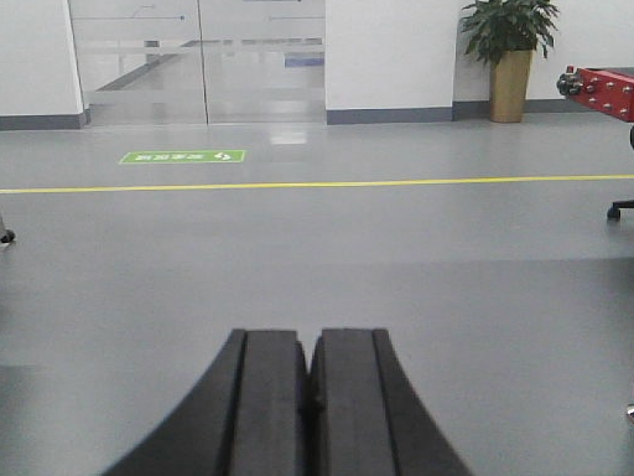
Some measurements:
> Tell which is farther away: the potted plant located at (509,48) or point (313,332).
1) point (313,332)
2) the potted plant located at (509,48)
2
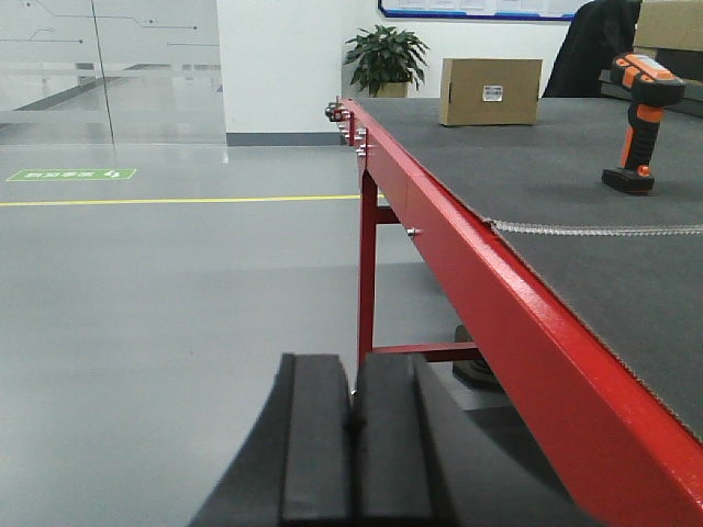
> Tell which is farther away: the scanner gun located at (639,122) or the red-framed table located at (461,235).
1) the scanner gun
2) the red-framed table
1
